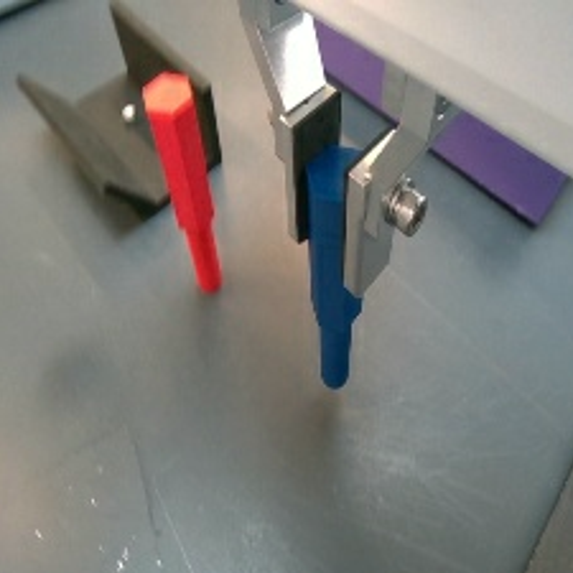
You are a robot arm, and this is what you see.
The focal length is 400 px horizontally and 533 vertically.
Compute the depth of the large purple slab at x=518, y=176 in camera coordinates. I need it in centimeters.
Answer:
27.0 cm.
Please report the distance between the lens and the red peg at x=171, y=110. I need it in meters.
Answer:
0.169 m.
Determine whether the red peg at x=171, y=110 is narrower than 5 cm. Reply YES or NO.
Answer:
YES.
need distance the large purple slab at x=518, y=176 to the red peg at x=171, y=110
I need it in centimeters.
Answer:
22.4 cm.
